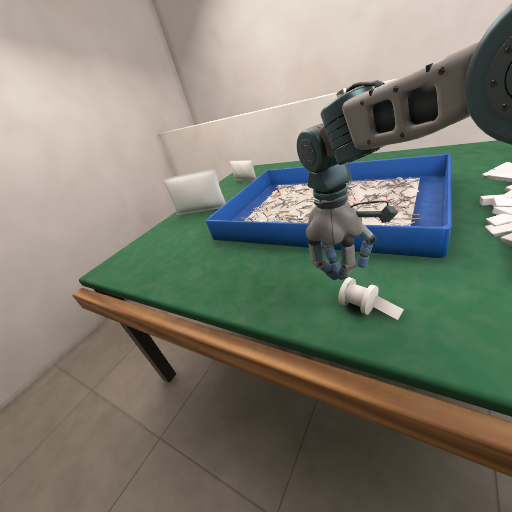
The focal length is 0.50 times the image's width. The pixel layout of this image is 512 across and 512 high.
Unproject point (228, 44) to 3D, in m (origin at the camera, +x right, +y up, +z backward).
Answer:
(-0.213, 1.639, -2.075)

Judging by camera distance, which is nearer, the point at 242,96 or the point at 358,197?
the point at 358,197

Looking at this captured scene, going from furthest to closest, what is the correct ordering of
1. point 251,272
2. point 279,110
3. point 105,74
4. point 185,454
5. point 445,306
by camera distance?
point 105,74 → point 279,110 → point 185,454 → point 251,272 → point 445,306

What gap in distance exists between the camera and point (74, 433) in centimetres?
135.1

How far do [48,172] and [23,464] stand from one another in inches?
62.55

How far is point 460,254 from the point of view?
0.673 metres

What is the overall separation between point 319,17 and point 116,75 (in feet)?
4.840

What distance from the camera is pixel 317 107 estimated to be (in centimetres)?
159.0

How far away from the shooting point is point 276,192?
127.4 centimetres

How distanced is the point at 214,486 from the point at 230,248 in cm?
91.2

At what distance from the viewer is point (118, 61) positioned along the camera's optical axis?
1.982 meters

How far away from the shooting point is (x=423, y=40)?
155.4cm

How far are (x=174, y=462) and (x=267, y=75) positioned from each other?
2491 millimetres

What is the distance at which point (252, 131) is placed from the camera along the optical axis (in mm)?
1880

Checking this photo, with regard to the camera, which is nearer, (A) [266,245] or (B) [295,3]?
(A) [266,245]

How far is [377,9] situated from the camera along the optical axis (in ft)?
5.154

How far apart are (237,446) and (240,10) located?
266.2cm

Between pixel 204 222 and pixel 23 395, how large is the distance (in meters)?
1.611

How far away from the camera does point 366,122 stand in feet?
1.027

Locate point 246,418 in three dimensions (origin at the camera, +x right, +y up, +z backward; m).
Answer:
(-0.043, -0.730, -1.202)

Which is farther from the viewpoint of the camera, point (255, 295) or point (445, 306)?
point (255, 295)

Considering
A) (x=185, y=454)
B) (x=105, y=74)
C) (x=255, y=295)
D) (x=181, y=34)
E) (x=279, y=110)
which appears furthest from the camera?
(x=181, y=34)

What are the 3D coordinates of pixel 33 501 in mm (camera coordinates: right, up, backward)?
(-947, -1044, -1139)
